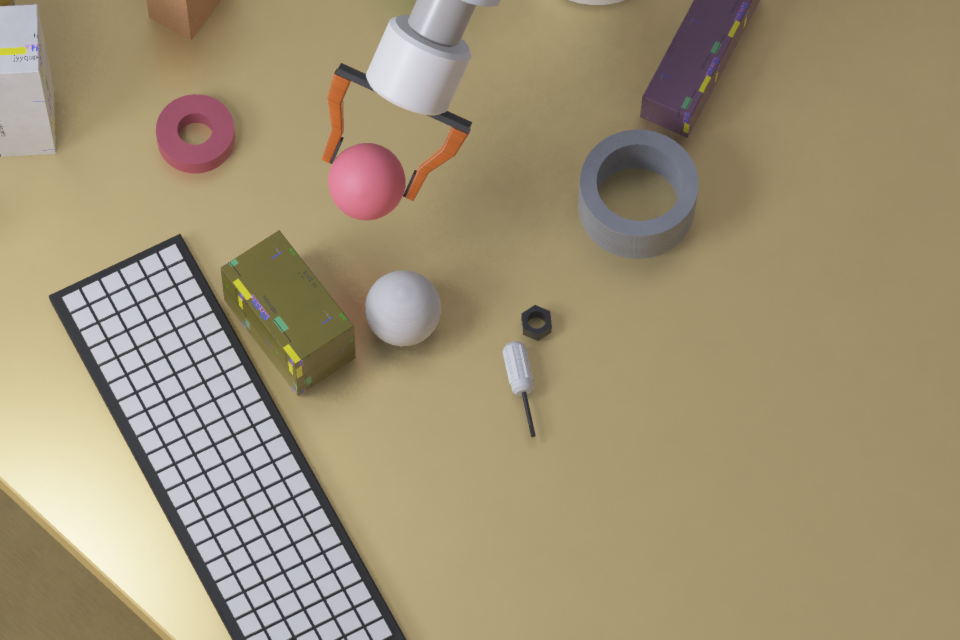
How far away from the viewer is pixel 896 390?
3.316 meters

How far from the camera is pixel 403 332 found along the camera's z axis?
10.764 feet

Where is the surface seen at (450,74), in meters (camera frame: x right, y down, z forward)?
(-0.025, -0.207, 3.171)

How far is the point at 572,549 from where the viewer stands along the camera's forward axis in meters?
3.252

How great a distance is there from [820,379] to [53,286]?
2.246ft

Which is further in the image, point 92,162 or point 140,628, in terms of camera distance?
point 140,628

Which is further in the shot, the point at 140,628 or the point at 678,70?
the point at 140,628

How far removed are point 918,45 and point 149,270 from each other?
28.96 inches

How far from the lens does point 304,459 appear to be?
3.268 metres

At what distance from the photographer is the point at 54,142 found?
133.62 inches

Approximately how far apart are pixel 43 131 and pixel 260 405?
0.322 meters

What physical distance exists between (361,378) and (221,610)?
251mm

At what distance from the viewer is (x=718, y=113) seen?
342.6 cm

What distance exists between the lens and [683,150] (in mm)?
3357

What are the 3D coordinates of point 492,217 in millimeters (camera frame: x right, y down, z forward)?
(11, -92, 3381)

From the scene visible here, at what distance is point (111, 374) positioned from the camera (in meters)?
3.295
